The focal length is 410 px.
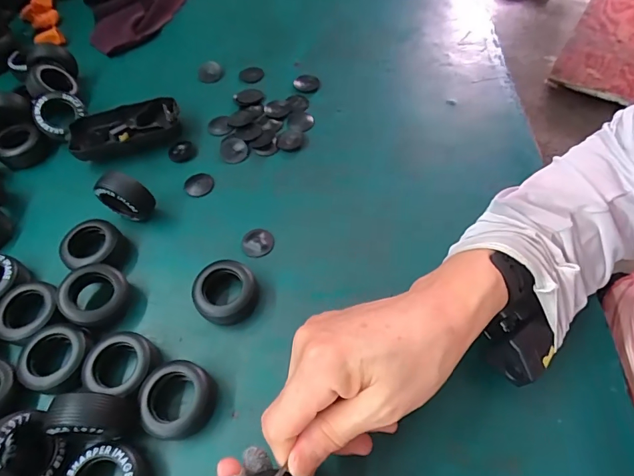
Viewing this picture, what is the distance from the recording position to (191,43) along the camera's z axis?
52.6cm

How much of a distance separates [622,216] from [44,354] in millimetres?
439

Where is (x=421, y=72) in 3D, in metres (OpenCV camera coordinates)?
(0.118, -0.187, 0.458)

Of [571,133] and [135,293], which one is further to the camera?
[571,133]

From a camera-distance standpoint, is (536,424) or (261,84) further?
(261,84)

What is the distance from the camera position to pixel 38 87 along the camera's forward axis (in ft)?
1.416

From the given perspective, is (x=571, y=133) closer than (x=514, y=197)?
No

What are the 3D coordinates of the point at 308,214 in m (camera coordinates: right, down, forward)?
(-0.007, -0.021, 0.375)

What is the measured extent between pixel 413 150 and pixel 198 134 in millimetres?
223

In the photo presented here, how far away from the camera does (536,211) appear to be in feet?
0.868

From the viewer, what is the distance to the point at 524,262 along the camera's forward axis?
24.6 centimetres

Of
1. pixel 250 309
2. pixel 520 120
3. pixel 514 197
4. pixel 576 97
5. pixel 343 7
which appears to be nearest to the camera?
pixel 514 197

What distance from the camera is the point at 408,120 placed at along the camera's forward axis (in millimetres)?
426

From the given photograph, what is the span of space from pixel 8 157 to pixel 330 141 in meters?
0.327

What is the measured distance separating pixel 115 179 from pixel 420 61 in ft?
1.152

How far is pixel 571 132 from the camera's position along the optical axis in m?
1.180

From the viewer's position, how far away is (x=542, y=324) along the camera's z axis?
0.265m

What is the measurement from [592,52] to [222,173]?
134.3cm

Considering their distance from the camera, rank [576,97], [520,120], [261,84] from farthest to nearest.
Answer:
1. [576,97]
2. [261,84]
3. [520,120]

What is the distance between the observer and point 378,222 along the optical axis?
363mm

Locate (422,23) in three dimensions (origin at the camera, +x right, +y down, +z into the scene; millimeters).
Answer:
(130, -265, 502)

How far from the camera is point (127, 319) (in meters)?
0.331

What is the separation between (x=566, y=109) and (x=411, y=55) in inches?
37.85
